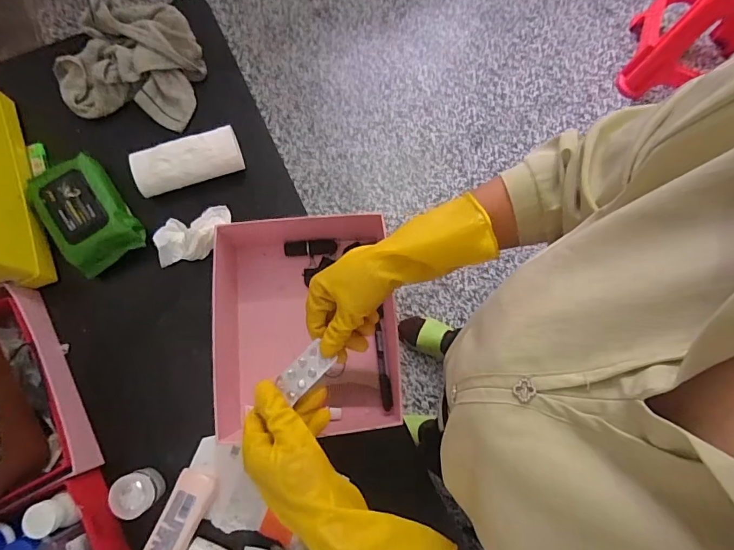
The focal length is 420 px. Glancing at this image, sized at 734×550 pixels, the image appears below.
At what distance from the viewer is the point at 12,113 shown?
2.050 ft

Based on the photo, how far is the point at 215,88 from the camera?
0.66 m

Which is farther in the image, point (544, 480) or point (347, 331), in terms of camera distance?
point (347, 331)

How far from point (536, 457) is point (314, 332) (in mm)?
251

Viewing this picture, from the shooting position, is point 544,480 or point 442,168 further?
point 442,168

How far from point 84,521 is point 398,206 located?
1.15 metres

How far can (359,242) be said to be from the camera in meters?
0.62

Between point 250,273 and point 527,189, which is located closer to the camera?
point 527,189

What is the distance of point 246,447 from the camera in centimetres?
37.4

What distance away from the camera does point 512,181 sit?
0.40 metres

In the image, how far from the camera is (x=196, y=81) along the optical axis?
2.148 ft

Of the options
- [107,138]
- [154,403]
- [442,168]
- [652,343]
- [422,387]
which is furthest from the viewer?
[442,168]

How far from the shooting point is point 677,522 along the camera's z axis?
172 mm

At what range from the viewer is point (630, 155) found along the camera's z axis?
29.4 cm

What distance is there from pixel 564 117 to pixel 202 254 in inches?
54.14

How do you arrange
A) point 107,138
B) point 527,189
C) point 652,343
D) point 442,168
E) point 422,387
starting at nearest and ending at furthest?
1. point 652,343
2. point 527,189
3. point 107,138
4. point 422,387
5. point 442,168

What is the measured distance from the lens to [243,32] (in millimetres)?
1521

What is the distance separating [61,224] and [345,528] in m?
0.51

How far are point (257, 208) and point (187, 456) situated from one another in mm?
364

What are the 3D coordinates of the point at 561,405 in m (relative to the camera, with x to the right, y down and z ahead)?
(0.105, 0.070, 0.226)

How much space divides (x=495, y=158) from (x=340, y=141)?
1.759 feet

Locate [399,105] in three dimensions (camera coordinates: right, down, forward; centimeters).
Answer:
(11.3, -59.5, 146.8)

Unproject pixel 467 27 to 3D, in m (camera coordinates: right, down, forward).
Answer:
(0.369, -0.909, 1.536)
